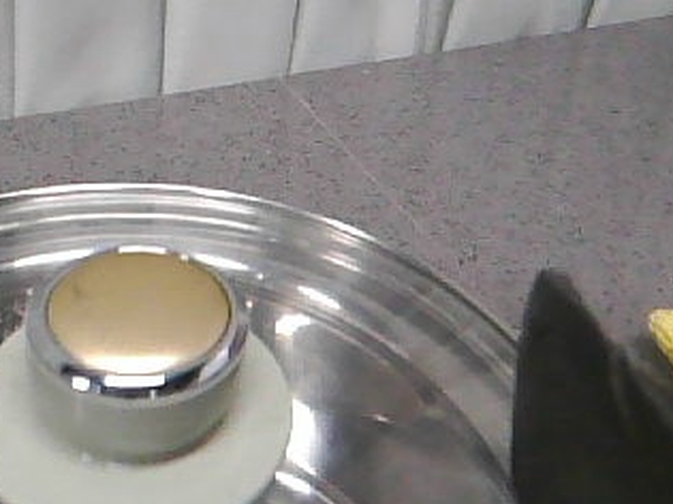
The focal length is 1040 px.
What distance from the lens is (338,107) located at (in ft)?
2.209

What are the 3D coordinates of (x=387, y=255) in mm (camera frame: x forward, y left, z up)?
(324, -16, -1)

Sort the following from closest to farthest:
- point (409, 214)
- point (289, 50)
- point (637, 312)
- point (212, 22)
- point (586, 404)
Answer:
point (586, 404), point (637, 312), point (409, 214), point (212, 22), point (289, 50)

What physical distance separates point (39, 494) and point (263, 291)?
0.134 meters

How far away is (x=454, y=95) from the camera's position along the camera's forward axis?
70.6cm

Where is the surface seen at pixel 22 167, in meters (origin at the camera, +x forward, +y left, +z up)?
(0.573, 0.175, 0.047)

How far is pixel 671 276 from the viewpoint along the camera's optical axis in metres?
0.578

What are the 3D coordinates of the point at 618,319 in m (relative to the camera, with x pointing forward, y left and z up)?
(0.543, -0.141, -0.033)

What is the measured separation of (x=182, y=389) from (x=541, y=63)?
2.002 feet

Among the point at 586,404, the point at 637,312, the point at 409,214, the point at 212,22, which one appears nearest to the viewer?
the point at 586,404

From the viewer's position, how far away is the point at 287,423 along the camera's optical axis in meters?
0.230

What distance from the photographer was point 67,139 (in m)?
0.603

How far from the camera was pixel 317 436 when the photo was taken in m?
0.324

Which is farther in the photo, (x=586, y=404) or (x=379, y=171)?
(x=379, y=171)

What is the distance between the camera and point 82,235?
1.075 ft

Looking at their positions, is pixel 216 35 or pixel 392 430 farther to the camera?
pixel 216 35

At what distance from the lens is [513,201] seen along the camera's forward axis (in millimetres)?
614

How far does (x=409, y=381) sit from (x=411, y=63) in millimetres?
458

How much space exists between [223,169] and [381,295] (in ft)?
0.975

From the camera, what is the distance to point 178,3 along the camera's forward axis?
2.059ft

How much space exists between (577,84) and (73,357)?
0.601 m
